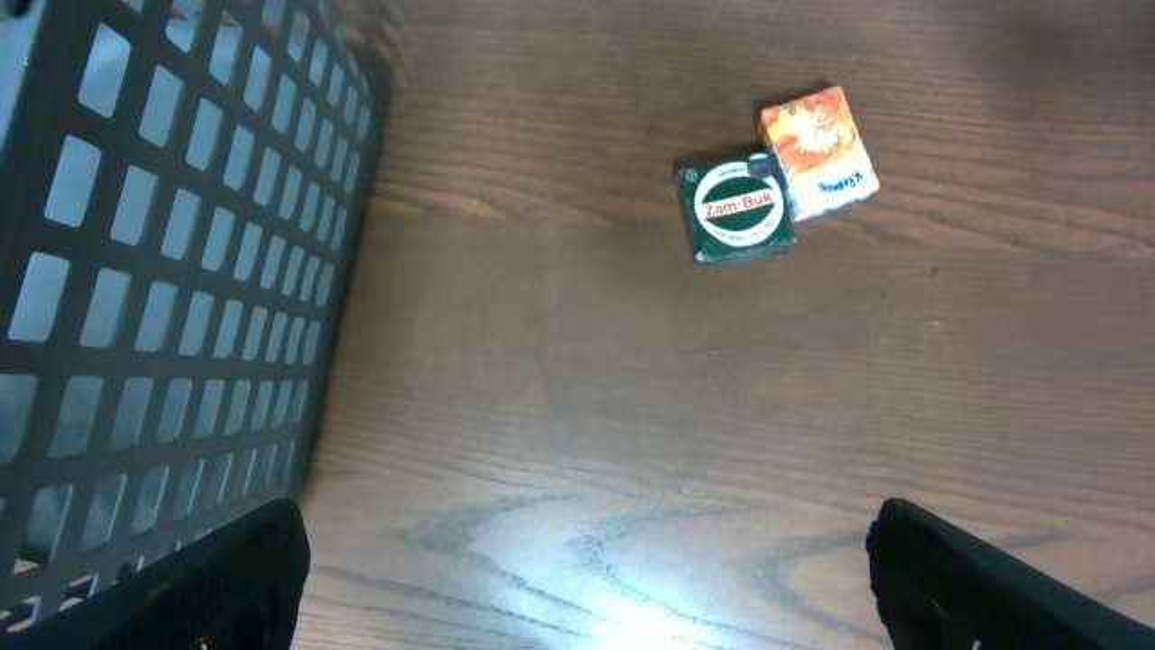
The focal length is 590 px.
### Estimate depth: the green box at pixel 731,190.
373 mm

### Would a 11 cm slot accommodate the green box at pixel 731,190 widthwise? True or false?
True

